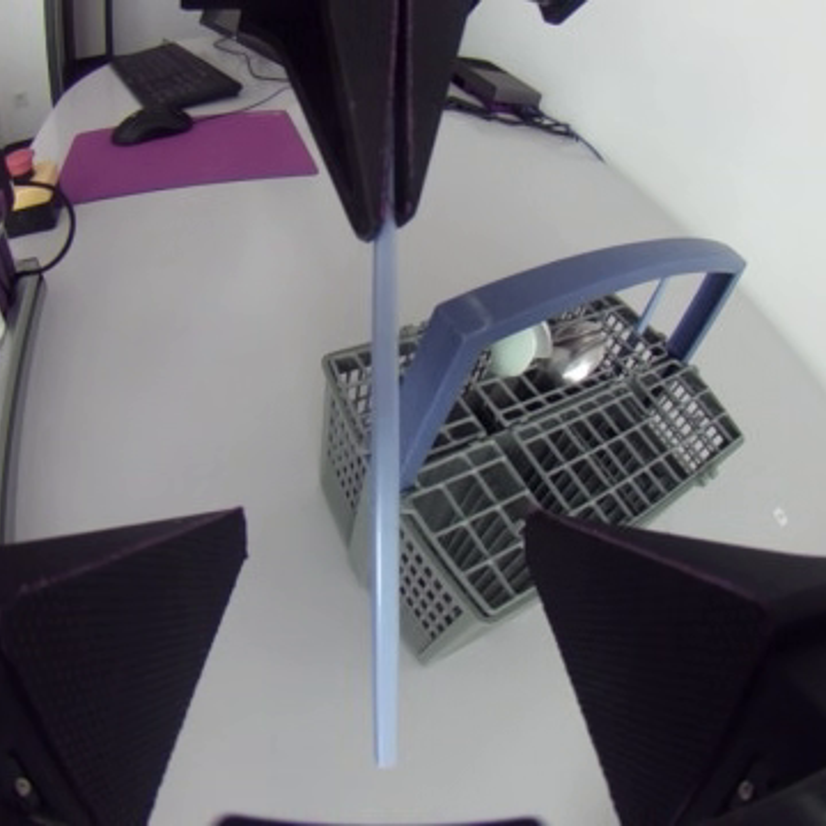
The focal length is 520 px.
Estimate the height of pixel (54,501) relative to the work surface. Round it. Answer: 0 inches
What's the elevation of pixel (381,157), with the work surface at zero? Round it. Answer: 10 inches
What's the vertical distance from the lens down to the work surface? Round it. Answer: 12 inches
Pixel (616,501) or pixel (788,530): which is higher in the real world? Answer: pixel (616,501)
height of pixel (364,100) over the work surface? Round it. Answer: 11 inches
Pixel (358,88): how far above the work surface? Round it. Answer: 11 inches
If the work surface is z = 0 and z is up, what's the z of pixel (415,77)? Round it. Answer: 11 inches
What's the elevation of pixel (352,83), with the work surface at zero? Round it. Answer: 11 inches
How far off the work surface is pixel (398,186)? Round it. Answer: 10 inches
